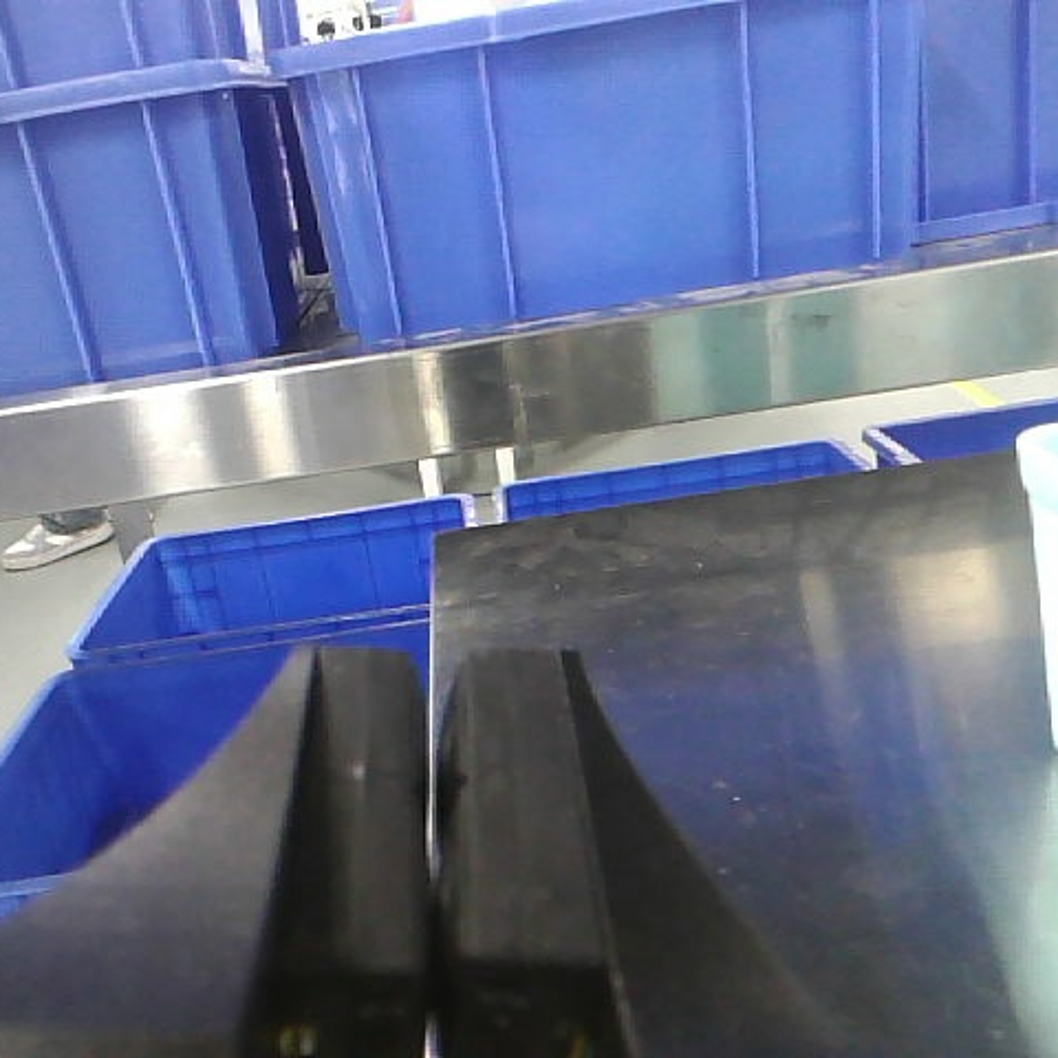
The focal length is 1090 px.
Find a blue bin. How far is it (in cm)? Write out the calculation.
Position in the image: (569, 155)
Opposite edges: (318, 197), (916, 100)
Apparent size = √((916 − 318)² + (197 − 100)²) = 606 px
Actual size ≈ 32.0 cm
Depth = focal length × actual size / apparent size = 1090 × 32.0 / 606 = 57.6 cm
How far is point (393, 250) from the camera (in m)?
0.60
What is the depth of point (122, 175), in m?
0.59
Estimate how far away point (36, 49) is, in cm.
57.4
